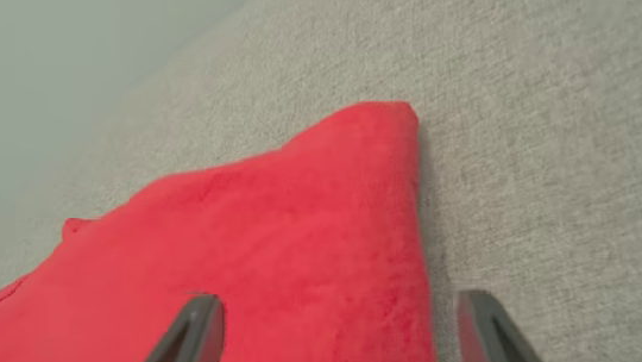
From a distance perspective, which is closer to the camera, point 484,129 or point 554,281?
point 554,281

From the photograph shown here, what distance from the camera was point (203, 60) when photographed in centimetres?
38.3

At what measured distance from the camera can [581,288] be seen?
0.431 feet

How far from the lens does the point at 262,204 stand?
173mm

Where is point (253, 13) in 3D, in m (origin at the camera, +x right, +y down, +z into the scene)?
(-0.042, -0.101, 0.375)

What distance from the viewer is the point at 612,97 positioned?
0.507 feet

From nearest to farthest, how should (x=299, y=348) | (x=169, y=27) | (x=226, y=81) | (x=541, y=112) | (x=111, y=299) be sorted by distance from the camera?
(x=299, y=348) < (x=541, y=112) < (x=111, y=299) < (x=226, y=81) < (x=169, y=27)

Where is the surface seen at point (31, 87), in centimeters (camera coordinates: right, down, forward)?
(-43.8, -14.0, 90.3)

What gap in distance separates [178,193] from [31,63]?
2.571 ft

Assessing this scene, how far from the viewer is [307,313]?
140 mm

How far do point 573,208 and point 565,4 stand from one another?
0.243 feet

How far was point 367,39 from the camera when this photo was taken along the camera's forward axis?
25.0cm

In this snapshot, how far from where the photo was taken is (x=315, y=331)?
0.135m

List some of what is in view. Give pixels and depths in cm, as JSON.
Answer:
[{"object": "garment", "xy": [321, 312], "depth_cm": 13.7}]

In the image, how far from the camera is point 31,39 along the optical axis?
835 millimetres

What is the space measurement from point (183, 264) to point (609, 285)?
0.392 ft

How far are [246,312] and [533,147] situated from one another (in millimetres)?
90

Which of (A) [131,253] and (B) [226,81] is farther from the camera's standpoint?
(B) [226,81]
